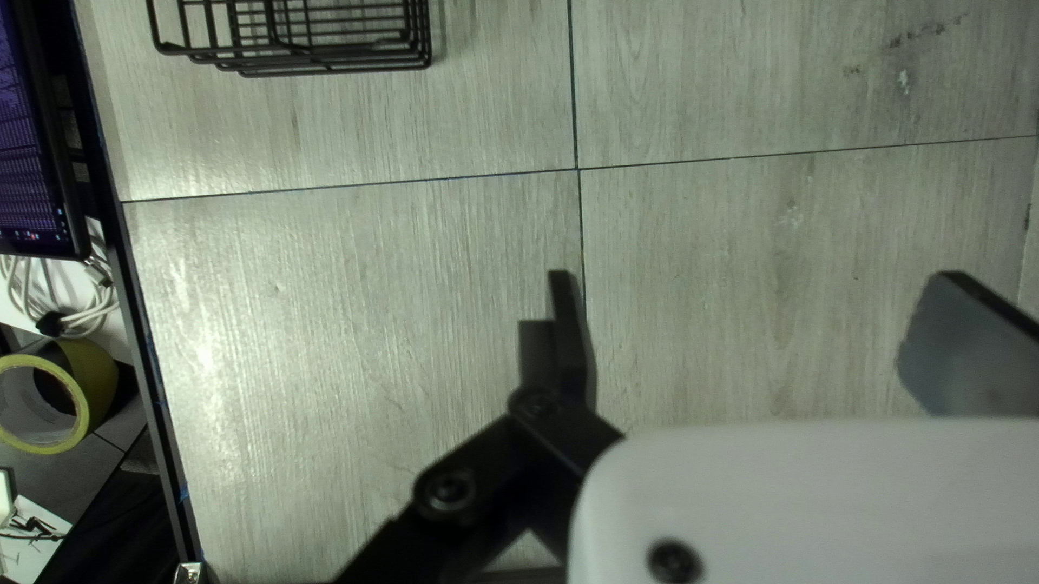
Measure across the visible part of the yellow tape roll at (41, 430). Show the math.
Physical size: about 10.4 cm
Opposite edges: (58, 339), (58, 452)
Size in pixels = 452 - 339 = 113 px
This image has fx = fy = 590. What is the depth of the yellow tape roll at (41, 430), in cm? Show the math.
Depth = focal length * physical size / size in pixels = 590 * 10.4 / 113 = 54.3 cm
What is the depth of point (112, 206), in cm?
39.0
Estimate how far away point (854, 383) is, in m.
0.426
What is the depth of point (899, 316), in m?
0.415
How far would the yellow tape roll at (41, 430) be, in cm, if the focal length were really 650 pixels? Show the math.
Depth = focal length * physical size / size in pixels = 650 * 10.4 / 113 = 59.8 cm
